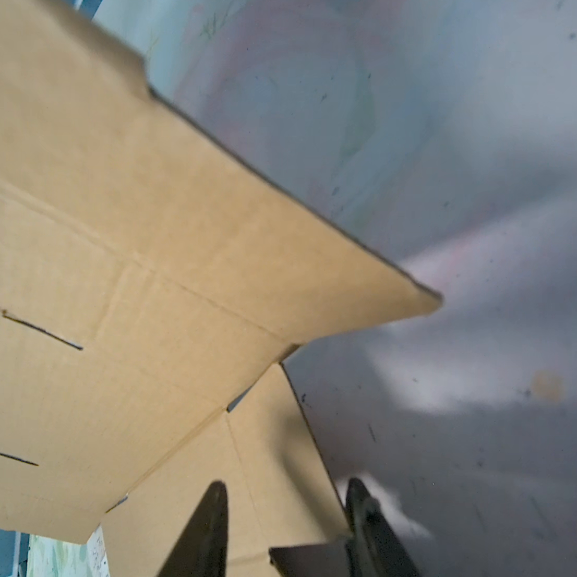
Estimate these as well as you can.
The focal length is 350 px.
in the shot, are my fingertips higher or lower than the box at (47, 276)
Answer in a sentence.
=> In the shot, the fingertips appear lower than the box at (47, 276).
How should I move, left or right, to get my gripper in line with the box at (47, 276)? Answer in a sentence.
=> The box at (47, 276) lies to the gripper's left.
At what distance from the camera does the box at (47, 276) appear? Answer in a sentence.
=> As far as I can tell, the box at (47, 276) is 9.2 centimetres from the camera.
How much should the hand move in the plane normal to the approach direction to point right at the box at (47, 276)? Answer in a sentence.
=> Aligning the claw with the box at (47, 276) in the gripper frame takes 6.0 centimetres to the left and 5.1 centimetres up.
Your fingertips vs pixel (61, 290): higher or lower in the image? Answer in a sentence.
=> The fingertips are lower in the image.
